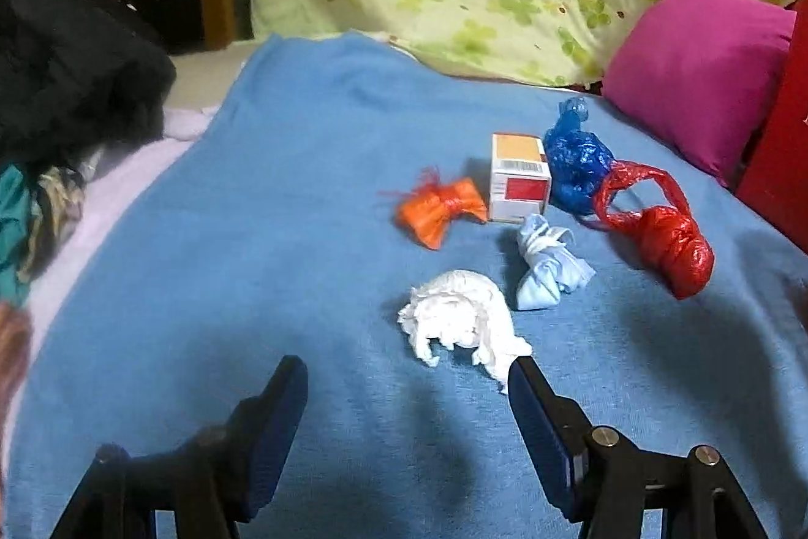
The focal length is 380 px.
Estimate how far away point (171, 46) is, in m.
0.75
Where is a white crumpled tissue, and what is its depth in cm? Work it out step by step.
Location: (459, 324)
Edge pixels: (420, 360), (510, 311)
Span in pixels = sqrt((510 - 420)^2 + (360 - 311)^2) = 102 px
Physical span ≈ 5.5 cm
Distance = focal length * physical span / span in pixels = 380 * 5.5 / 102 = 20.5 cm
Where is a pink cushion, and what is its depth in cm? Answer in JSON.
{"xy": [694, 72], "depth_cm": 37.6}
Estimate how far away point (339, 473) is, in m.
0.16
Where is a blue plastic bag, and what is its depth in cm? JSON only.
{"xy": [578, 158], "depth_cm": 29.0}
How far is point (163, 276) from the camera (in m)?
0.25
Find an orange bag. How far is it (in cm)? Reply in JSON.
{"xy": [440, 210], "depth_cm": 28.9}
